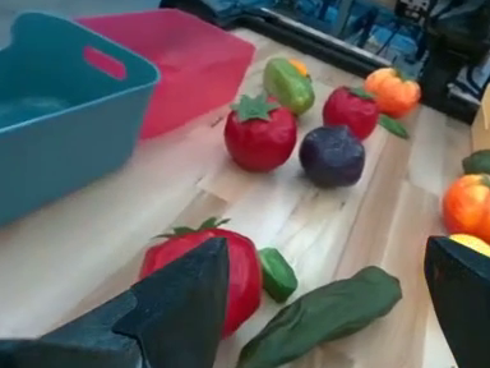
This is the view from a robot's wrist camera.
Operator: What is the two-direction offset between the gripper axis and the dark green oblong vegetable at <338, 308>? In cm, please.
Robot: Move 1.9 centimeters to the right and 9.8 centimeters down.
Operator: The red tomato at <262, 124> sits on which side of the fingers, left or right?
Robot: Left, no doubt.
Operator: how much do we shift the wrist sideways to center the fingers on the green pepper at <287, 84>
In cm, please.
Robot: It comes to 1.4 centimeters to the left.
Operator: Question for the scene: gripper goes 10 centimeters ahead in its facing direction — is the red tomato at <262, 124> still beyond it?
Robot: Yes.
Operator: From the fingertips, how far forward (along the gripper axis) is the green pepper at <287, 84>? In cm, please.
Robot: Looks like 41.0 centimeters.
